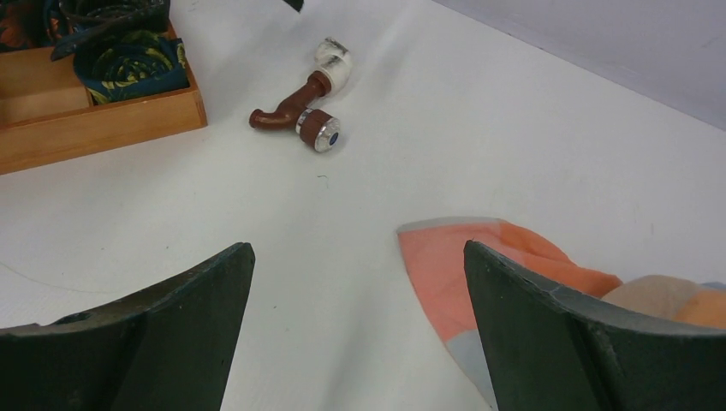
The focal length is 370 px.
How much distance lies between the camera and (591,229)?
397 millimetres

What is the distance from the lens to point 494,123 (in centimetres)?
45.7

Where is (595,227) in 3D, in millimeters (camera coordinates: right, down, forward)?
(255, 22, 401)

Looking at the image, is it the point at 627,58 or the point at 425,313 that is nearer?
the point at 425,313

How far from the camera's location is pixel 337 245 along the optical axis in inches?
13.24

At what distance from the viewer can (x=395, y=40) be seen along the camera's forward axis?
1.677 feet

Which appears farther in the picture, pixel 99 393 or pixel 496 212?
pixel 496 212

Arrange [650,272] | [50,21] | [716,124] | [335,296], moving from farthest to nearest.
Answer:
[716,124] → [650,272] → [50,21] → [335,296]

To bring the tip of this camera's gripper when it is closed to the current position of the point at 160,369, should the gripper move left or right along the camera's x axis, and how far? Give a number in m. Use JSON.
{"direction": "left", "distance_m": 0.043}

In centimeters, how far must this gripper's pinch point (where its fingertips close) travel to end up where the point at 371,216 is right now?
20.9

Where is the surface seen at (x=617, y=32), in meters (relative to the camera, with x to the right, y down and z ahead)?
(0.376, -0.256, 0.537)

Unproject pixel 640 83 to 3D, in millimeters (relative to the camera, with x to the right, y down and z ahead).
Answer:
(434, -191, 569)

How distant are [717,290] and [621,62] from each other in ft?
1.45

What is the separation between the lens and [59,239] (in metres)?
0.30

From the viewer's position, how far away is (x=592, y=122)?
0.49 metres

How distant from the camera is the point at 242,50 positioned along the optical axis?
0.45m

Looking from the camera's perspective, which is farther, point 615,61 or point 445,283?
point 615,61

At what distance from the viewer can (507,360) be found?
0.11m

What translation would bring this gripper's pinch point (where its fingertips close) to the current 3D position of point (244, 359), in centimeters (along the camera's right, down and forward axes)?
(-8.6, 9.7, 12.6)

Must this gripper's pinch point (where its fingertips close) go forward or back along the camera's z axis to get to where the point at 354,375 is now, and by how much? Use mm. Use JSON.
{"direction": "forward", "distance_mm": 133}

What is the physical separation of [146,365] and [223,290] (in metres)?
0.04

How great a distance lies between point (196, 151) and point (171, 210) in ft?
0.22

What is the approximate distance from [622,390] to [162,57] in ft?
1.36

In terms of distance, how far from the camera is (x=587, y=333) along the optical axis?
0.224 ft

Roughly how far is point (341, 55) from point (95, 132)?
0.831ft

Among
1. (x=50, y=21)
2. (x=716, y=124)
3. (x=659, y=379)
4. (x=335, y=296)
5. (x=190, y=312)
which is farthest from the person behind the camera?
(x=716, y=124)

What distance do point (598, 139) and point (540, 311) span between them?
48.9cm
